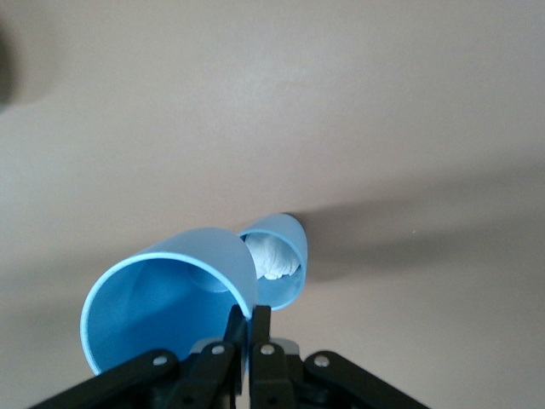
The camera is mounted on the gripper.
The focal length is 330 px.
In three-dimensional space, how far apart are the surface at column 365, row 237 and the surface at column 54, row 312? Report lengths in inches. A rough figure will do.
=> About 19 inches
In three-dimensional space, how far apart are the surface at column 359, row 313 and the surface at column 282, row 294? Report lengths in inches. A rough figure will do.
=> About 6 inches
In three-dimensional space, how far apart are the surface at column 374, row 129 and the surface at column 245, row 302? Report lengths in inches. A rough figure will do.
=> About 10 inches
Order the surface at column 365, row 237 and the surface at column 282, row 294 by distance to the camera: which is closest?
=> The surface at column 282, row 294
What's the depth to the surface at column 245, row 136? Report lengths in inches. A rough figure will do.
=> About 15 inches
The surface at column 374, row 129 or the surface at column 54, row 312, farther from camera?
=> The surface at column 54, row 312
